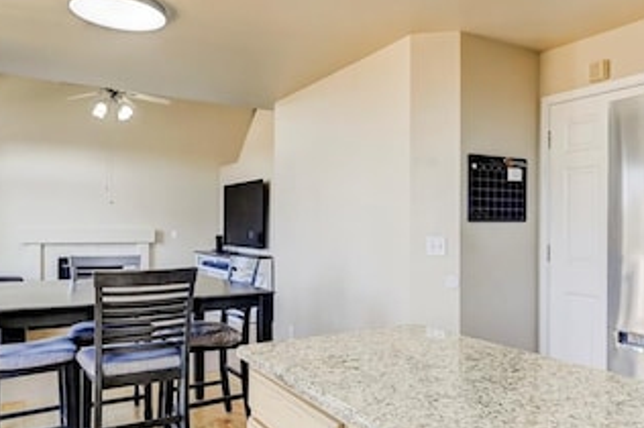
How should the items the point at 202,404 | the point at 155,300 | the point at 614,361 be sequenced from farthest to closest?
the point at 202,404 → the point at 155,300 → the point at 614,361

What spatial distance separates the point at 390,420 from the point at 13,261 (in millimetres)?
7496

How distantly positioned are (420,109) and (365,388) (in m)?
2.47

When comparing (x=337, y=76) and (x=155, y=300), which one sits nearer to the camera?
(x=155, y=300)

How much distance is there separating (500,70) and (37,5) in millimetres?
2605

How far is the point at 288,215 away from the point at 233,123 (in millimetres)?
3447

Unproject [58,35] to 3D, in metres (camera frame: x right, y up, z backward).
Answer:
(-1.54, 1.03, -3.57)

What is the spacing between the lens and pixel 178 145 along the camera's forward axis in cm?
817

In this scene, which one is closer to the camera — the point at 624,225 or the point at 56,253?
the point at 624,225

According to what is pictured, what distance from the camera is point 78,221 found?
7.71m

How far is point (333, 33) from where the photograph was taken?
3486 millimetres

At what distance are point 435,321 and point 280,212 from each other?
229 centimetres

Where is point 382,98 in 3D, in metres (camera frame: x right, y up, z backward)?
(0.41, 0.74, -3.75)

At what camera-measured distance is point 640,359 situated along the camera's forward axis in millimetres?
1931

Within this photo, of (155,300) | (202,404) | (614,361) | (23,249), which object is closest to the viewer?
(614,361)

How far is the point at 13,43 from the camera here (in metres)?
3.71

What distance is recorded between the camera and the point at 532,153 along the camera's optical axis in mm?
3621

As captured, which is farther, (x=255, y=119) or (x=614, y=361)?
(x=255, y=119)

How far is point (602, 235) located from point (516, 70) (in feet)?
3.87

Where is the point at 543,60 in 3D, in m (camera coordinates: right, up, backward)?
(1.45, 0.99, -3.67)

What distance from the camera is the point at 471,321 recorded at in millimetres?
3377

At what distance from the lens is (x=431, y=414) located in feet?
3.48

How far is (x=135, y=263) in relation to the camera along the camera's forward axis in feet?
26.4
